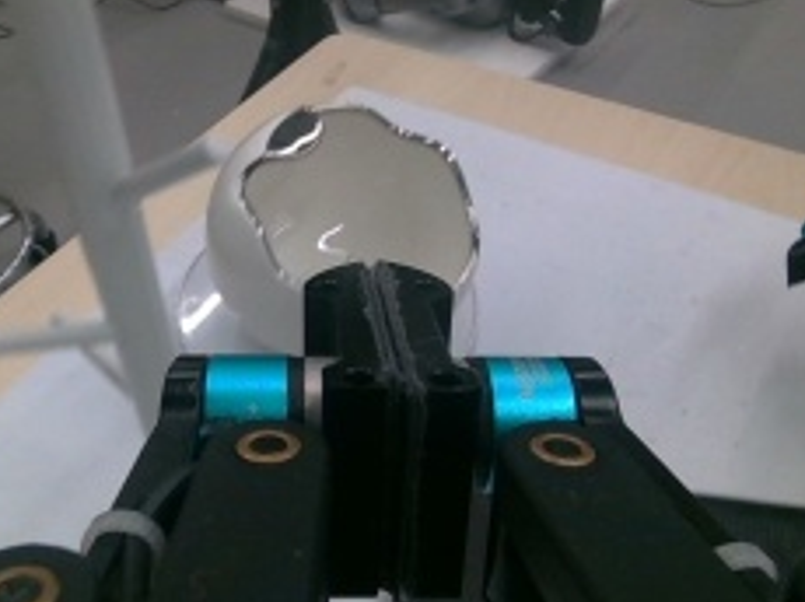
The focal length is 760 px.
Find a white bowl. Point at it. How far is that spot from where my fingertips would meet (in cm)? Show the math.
Where the fingertips would meet: pixel (369, 372), depth: about 11.4 cm
White bowl: pixel (358, 225), depth: about 41.3 cm
Ahead = object depth - fingertip depth = 41.3 - 11.4 = 29.9 cm
Right of the fingertips: about 1.9 cm
Down from the fingertips: about -6.0 cm
Total distance = sqrt(ahead^2 + right^2 + down^2) = sqrt(29.9^2 + 1.9^2 + (-6.0)^2) = 30.6 cm
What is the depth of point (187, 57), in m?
1.93
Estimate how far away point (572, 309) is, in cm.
43.3
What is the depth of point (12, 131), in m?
1.71
